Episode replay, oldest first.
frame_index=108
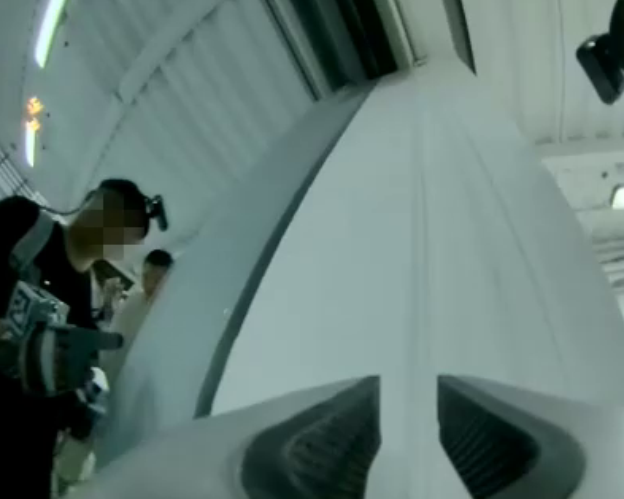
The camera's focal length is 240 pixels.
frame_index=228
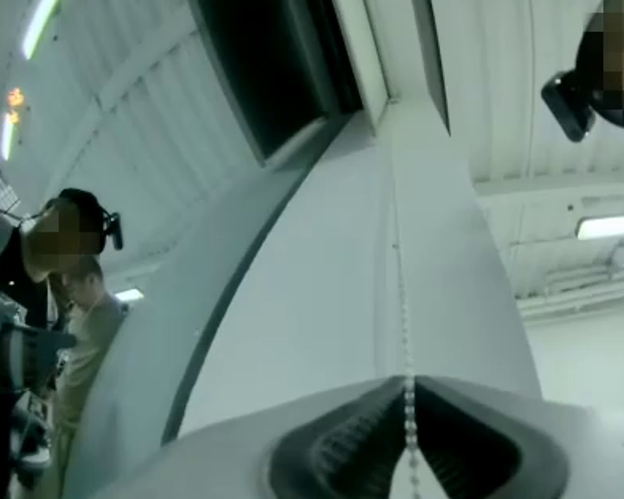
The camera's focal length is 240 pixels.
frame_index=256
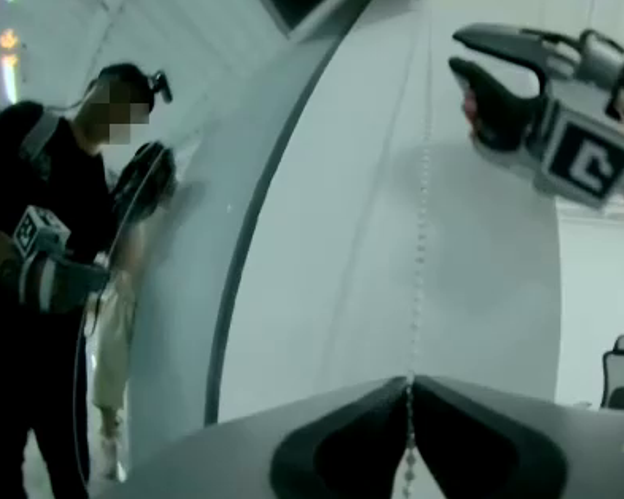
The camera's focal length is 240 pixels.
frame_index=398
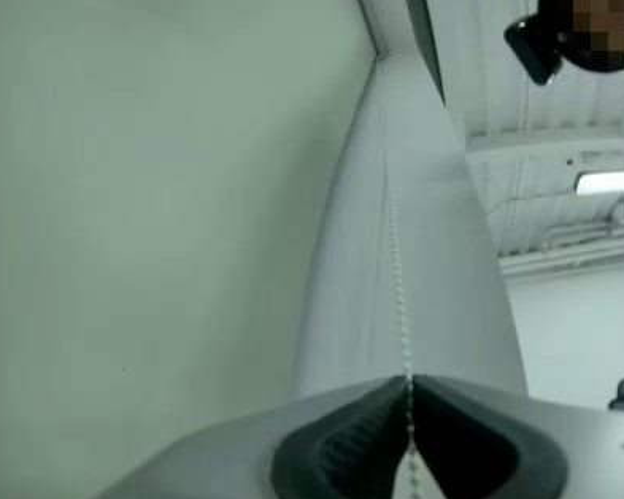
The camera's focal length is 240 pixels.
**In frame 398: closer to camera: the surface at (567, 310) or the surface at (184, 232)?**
The surface at (184, 232)

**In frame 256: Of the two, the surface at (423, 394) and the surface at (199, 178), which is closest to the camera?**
The surface at (423, 394)

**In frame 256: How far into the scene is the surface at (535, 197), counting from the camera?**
About 0.151 metres

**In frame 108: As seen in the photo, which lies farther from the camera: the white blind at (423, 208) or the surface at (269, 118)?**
The surface at (269, 118)

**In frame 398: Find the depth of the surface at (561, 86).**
About 0.736 metres

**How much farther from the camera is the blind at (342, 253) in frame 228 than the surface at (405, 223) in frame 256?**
0.101 metres

